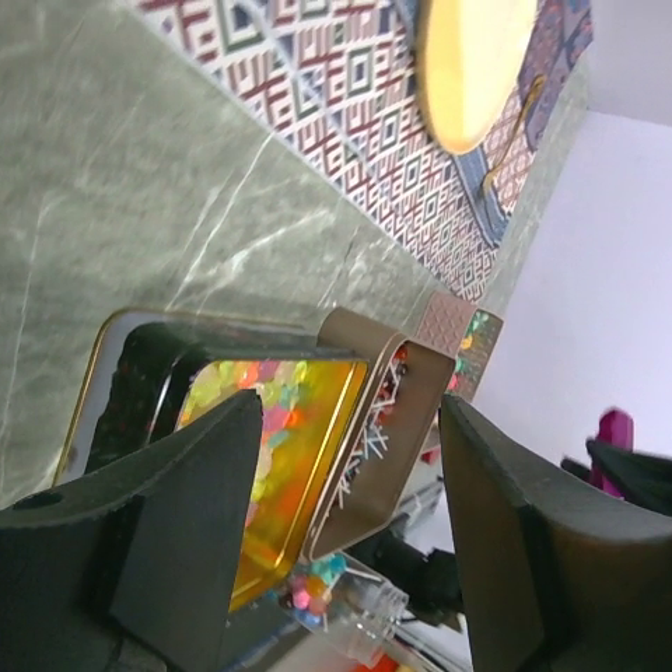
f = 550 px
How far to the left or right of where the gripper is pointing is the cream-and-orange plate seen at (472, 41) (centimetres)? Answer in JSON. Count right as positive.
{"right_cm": 7.9}
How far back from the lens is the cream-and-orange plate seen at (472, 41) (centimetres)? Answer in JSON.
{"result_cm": 42.1}
